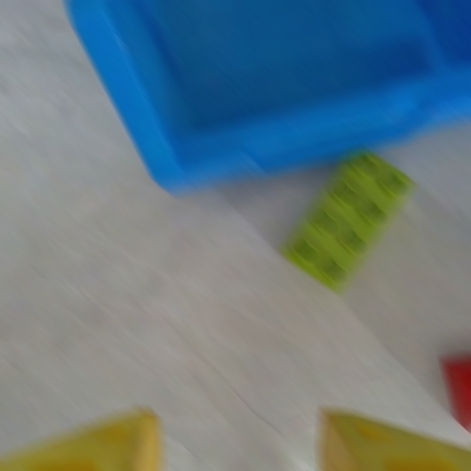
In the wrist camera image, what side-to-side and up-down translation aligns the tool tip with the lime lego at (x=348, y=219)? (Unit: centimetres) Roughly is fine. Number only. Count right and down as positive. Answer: (5, 0)
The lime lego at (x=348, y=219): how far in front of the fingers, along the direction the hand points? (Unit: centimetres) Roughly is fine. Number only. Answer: 13
